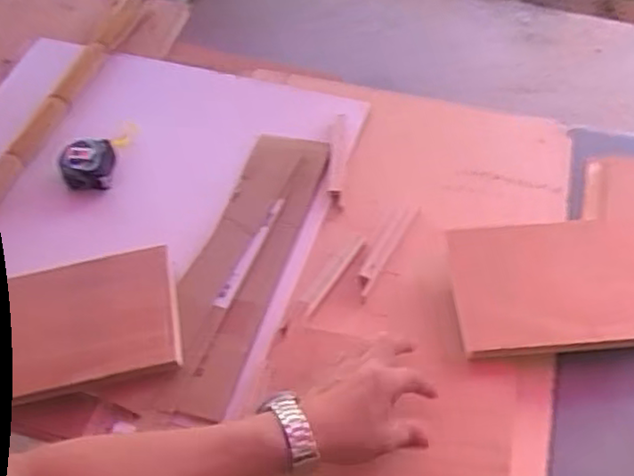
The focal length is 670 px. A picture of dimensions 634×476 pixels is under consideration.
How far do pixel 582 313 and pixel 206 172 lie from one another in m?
0.543

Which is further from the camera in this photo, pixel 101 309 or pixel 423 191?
pixel 423 191

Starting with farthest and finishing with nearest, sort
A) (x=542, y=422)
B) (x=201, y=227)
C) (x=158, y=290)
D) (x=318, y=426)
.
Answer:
1. (x=201, y=227)
2. (x=158, y=290)
3. (x=542, y=422)
4. (x=318, y=426)

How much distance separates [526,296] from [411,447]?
0.204m

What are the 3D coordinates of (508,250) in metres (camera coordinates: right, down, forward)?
(0.207, 0.013, 0.722)

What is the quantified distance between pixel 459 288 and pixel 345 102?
31.6 cm

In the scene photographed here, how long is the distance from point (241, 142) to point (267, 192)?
0.179 m

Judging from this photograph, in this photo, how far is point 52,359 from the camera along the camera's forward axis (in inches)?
26.18

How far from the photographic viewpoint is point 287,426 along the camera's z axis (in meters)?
0.536

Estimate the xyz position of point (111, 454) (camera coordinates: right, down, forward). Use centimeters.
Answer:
(-15.2, 16.0, 49.7)

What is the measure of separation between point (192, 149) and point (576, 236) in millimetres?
523

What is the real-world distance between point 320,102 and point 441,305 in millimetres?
348

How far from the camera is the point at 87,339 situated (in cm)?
67.8

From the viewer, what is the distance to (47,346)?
26.48 inches

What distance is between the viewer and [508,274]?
2.315 feet

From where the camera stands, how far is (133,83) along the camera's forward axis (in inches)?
36.24

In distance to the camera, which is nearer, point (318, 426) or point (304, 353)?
point (318, 426)

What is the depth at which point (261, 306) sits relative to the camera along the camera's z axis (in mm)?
714

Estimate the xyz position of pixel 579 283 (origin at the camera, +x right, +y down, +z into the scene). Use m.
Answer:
(0.273, 0.048, 0.697)

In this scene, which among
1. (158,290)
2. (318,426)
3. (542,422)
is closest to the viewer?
(318,426)

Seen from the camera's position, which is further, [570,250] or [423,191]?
[423,191]

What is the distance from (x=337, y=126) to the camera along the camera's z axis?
2.792 feet

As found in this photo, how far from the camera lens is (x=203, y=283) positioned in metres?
0.712
